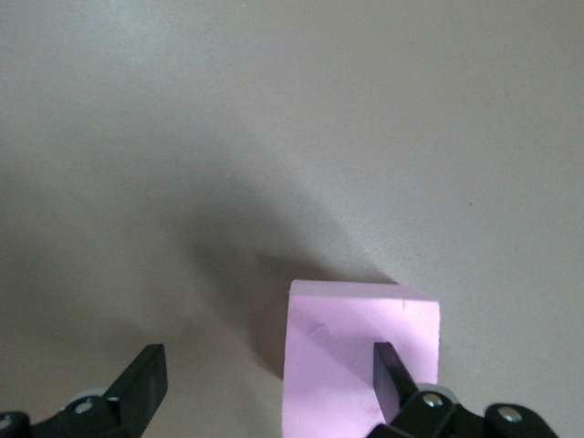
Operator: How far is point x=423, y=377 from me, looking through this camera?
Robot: 14.6 centimetres.
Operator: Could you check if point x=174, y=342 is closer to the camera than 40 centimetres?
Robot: Yes.
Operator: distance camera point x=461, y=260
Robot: 20.3 centimetres.
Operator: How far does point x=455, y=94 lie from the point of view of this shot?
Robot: 21.0 centimetres.
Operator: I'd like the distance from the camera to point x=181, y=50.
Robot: 21.2 centimetres.
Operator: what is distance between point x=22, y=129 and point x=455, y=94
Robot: 26.0 centimetres.
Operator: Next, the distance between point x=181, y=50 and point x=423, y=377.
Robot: 21.8 centimetres.
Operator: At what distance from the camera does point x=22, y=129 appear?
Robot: 20.9 centimetres.
